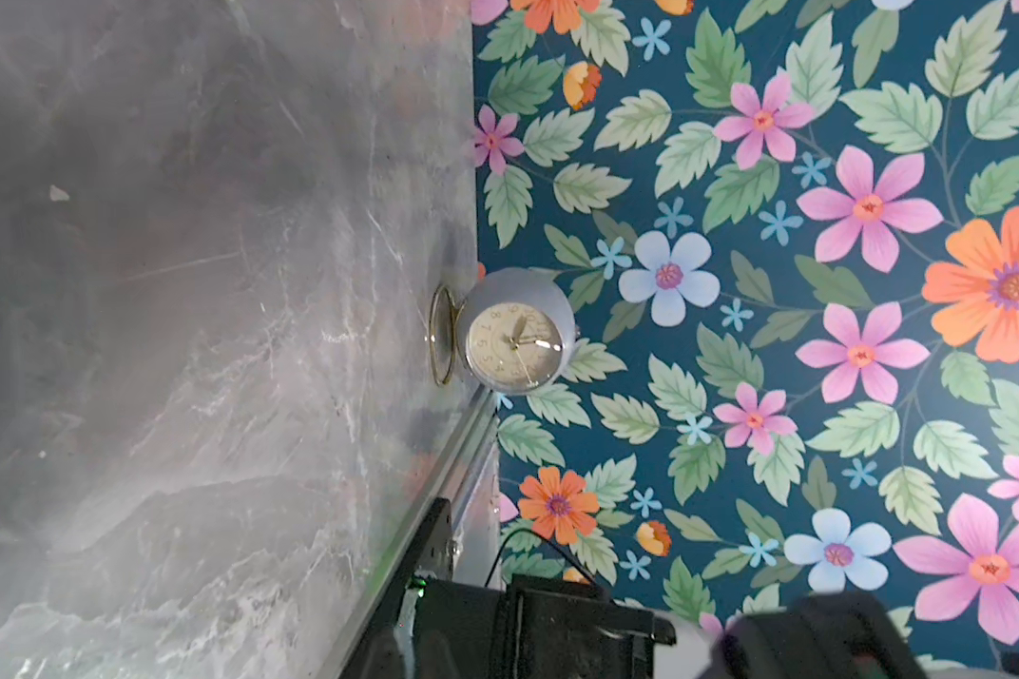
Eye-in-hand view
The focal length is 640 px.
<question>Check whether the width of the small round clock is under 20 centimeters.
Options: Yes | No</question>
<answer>Yes</answer>
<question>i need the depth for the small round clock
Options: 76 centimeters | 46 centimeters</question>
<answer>46 centimeters</answer>
